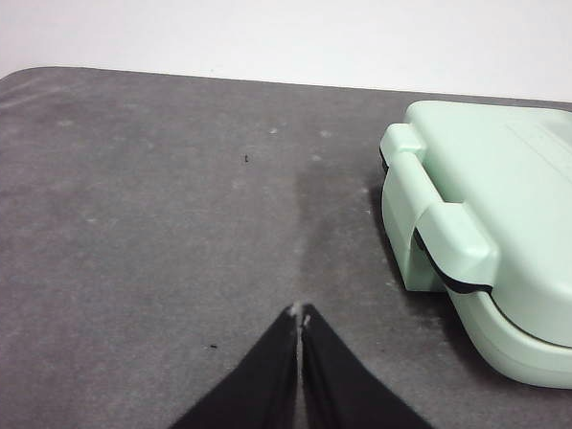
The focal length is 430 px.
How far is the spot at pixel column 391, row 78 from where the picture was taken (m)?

0.70 m

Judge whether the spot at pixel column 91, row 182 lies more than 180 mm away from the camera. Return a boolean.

true

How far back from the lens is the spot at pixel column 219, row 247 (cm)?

33 cm

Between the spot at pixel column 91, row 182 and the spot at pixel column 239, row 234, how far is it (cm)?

15 cm

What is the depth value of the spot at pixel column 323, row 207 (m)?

0.39 m

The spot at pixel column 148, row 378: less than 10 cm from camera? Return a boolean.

false

